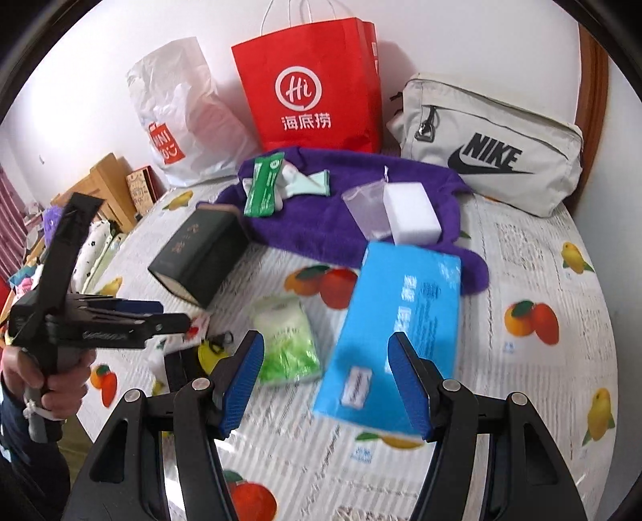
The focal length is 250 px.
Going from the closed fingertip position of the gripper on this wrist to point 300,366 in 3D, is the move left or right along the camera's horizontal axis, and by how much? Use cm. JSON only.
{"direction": "left", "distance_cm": 2.3}

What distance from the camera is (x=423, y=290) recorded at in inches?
7.07

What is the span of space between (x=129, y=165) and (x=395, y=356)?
3.615 feet

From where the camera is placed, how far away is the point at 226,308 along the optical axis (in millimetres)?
270

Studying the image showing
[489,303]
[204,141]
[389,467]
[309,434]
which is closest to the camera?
[389,467]

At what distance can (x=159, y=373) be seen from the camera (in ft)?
0.640

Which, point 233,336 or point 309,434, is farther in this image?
point 233,336

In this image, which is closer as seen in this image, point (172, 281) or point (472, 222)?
point (172, 281)

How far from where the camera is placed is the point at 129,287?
1.046 ft

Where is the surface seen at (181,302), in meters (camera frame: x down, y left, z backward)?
(0.040, 0.190, -0.284)

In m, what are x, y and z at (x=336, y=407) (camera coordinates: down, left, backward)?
(0.086, -0.006, -0.140)

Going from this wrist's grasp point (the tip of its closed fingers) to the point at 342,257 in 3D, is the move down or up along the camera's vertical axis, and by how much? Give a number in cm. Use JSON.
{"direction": "up", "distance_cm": 5.4}

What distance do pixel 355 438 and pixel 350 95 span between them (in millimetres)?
441

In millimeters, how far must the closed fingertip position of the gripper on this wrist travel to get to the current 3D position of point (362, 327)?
50

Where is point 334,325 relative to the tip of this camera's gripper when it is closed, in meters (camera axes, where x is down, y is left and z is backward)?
(0.016, -0.007, -0.111)

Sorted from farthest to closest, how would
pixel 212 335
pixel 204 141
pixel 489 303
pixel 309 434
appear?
pixel 204 141 → pixel 212 335 → pixel 489 303 → pixel 309 434

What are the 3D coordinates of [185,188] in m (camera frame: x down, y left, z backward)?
(-0.200, 0.333, -0.490)

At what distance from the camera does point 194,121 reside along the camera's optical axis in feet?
1.118

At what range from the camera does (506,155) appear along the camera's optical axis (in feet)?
0.866

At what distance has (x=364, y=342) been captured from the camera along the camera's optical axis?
0.539 ft

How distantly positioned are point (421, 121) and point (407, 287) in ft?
1.009

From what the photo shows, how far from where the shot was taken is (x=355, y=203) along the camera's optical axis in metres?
0.334

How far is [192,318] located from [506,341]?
1.116ft

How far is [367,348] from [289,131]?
412 mm

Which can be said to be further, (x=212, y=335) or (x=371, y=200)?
(x=371, y=200)

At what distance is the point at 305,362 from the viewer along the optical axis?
196 millimetres

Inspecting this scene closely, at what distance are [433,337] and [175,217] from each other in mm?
479
